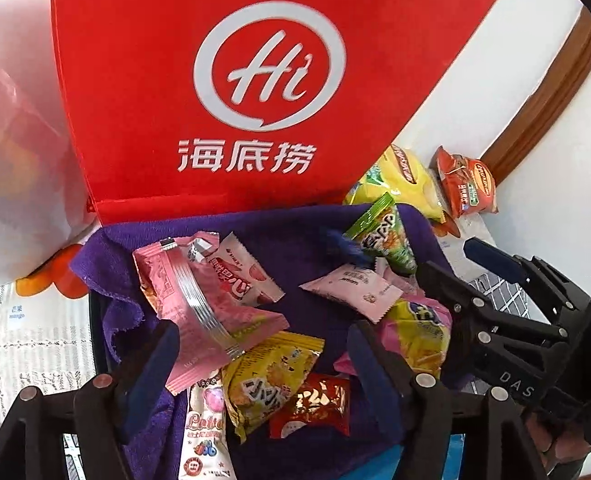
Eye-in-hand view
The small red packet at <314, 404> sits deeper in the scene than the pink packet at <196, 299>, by 3.6 centimetres.
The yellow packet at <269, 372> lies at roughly 14.7 centimetres from the camera.
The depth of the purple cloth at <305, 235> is 26.2 centimetres.
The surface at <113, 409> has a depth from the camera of 5.5 centimetres.
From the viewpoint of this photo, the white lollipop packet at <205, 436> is 13.1 centimetres away.
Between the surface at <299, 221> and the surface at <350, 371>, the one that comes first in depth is the surface at <350, 371>.
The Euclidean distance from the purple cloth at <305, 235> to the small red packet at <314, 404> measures 14.9 centimetres.
